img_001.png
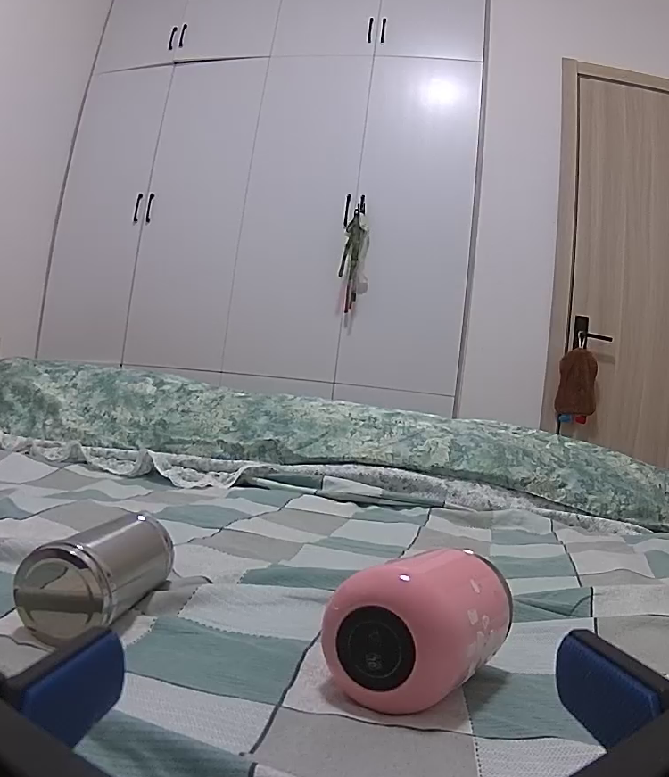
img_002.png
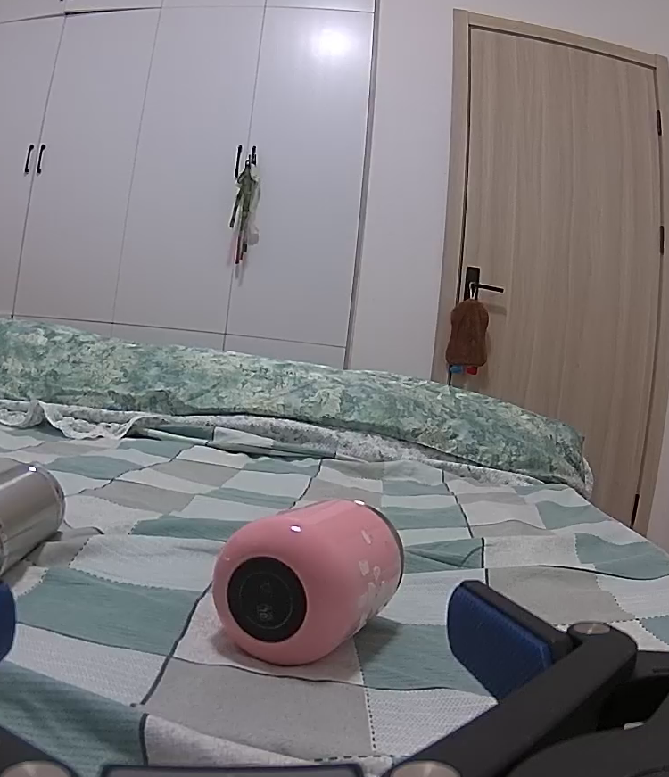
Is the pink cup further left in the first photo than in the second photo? no
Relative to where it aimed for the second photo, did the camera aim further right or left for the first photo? left
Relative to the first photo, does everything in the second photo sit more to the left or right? left
